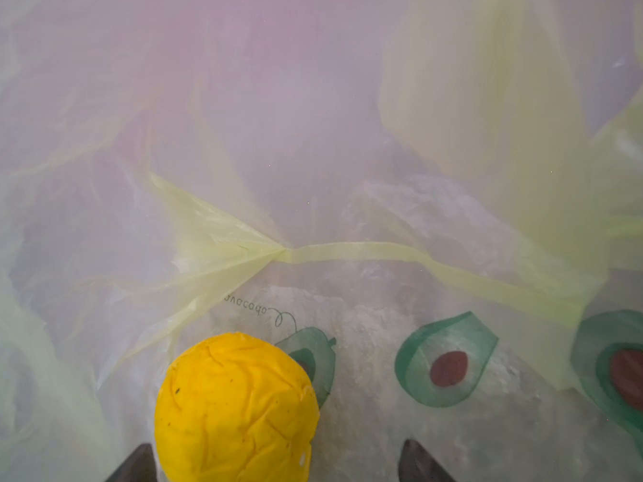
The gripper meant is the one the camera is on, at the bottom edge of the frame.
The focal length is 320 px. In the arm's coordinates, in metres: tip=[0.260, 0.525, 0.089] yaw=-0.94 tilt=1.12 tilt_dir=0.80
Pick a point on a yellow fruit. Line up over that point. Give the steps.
Yellow fruit: at (238, 413)
Going straight down, the gripper lands at: (300, 472)
Error right in the picture ≈ -0.015 m
Error up in the picture ≈ 0.016 m
Picture right, in the arm's axes = (cos(yaw), sin(yaw)) = (cos(-0.94), sin(-0.94)) = (0.590, -0.808)
Picture up, in the arm's axes = (-sin(yaw), cos(yaw)) = (0.808, 0.590)
Move = error right × picture right + error up × picture up = -0.015 × (0.590, -0.808) + 0.016 × (0.808, 0.590) = (0.004, 0.022) m
Goal = tip + move = (0.260, 0.525) + (0.004, 0.022) = (0.264, 0.547) m
Distance to move = √(0.004² + 0.022²) = 0.022 m
Lined up to begin with (within 0.02 m)? 0.022 ≥ 0.02, so no
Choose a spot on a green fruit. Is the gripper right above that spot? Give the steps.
Green fruit: at (308, 345)
Going straight down, the gripper lands at: (300, 472)
Error right in the picture ≈ -0.001 m
Error up in the picture ≈ 0.063 m
Picture right, in the arm's axes = (cos(yaw), sin(yaw)) = (cos(-0.94), sin(-0.94)) = (0.590, -0.808)
Picture up, in the arm's axes = (-sin(yaw), cos(yaw)) = (0.808, 0.590)
Move = error right × picture right + error up × picture up = -0.001 × (0.590, -0.808) + 0.063 × (0.808, 0.590) = (0.050, 0.038) m
Goal = tip + move = (0.260, 0.525) + (0.050, 0.038) = (0.310, 0.563) m
Distance to move = √(0.050² + 0.038²) = 0.063 m
Lined up (within 0.02 m)? 0.063 ≥ 0.02, so no
